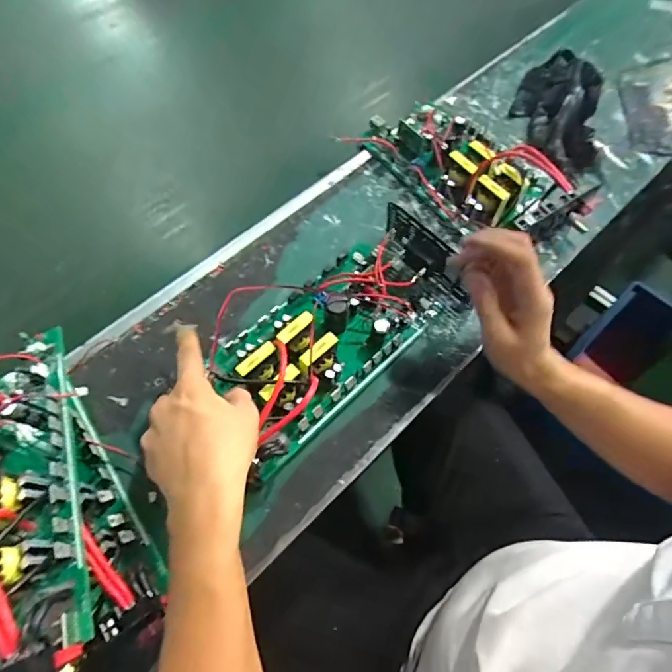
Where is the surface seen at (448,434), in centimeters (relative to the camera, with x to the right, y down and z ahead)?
(15.0, 13.0, 59.2)

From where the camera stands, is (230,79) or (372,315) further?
(230,79)

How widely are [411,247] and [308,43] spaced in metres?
0.72

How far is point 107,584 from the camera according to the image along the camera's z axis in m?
0.32

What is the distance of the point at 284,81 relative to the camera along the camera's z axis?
3.695 ft

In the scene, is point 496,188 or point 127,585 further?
point 496,188

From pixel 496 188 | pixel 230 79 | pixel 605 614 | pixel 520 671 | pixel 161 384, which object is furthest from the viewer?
pixel 230 79

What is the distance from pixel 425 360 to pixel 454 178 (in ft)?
0.74

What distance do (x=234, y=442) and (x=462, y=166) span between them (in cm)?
40.7

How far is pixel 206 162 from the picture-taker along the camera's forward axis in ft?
5.20

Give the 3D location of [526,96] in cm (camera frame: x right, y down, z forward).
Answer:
(26.6, -33.4, 62.3)

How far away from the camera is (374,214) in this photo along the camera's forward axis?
1.774 ft

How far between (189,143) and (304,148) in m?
0.43

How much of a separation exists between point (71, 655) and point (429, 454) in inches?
16.65

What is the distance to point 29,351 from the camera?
39.7 cm

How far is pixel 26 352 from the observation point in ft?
1.29

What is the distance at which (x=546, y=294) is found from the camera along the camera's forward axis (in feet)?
1.19

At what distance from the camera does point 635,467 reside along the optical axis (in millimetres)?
408

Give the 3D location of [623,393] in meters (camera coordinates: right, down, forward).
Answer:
(0.271, 0.054, 0.420)

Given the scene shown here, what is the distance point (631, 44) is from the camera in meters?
0.69

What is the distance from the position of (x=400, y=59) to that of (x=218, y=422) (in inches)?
27.60

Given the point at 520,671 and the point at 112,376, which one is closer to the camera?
the point at 520,671

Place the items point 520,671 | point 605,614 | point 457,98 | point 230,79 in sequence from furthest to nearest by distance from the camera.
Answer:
1. point 230,79
2. point 457,98
3. point 520,671
4. point 605,614
